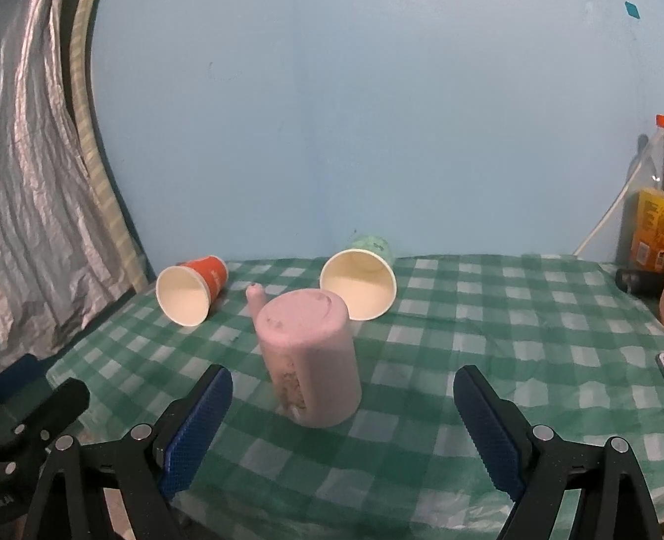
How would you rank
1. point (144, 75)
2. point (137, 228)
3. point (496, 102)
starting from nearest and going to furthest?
point (496, 102)
point (144, 75)
point (137, 228)

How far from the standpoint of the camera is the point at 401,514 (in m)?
0.147

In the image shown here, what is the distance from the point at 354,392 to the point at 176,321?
29.1 cm

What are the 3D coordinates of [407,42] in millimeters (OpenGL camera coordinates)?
(102, 325, -336)

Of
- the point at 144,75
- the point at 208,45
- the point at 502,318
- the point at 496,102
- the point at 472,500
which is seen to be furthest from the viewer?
the point at 144,75

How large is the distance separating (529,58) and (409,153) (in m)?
0.246

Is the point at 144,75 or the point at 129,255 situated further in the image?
the point at 129,255

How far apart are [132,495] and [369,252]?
0.985 ft

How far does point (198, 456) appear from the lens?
74 millimetres

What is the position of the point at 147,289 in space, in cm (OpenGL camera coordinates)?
(-36.7, -3.4, -53.0)

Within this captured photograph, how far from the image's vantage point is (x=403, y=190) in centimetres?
44.6

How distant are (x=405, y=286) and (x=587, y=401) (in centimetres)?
27.5

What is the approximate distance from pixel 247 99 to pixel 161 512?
1.750ft

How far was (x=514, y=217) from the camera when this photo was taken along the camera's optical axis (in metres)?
0.408

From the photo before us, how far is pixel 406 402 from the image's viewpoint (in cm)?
23.6

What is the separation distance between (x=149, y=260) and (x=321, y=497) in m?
0.718

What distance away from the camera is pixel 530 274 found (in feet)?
1.253

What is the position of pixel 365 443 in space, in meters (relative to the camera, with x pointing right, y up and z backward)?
(0.025, -0.132, -0.206)

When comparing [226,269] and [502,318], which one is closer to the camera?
[502,318]

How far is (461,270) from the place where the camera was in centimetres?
42.4

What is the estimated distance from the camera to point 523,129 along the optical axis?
34.3 centimetres

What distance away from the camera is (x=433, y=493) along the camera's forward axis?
6.16 inches

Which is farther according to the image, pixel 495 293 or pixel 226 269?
pixel 226 269
